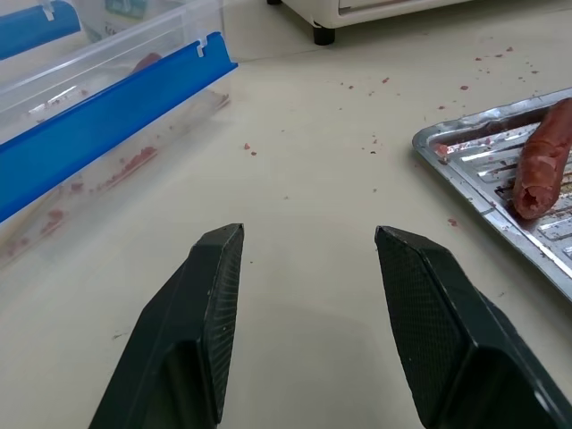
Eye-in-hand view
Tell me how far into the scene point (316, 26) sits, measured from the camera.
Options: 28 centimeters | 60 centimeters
28 centimeters
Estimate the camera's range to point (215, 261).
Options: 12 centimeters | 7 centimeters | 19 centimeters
7 centimeters
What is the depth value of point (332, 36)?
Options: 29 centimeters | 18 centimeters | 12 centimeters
29 centimeters
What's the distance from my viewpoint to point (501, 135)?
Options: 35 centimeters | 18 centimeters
18 centimeters
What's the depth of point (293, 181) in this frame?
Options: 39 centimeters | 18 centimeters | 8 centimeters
18 centimeters
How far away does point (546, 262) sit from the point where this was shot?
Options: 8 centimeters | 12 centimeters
12 centimeters
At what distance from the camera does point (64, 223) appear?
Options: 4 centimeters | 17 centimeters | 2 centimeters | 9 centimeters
17 centimeters
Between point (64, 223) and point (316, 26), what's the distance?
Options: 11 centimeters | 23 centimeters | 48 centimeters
23 centimeters
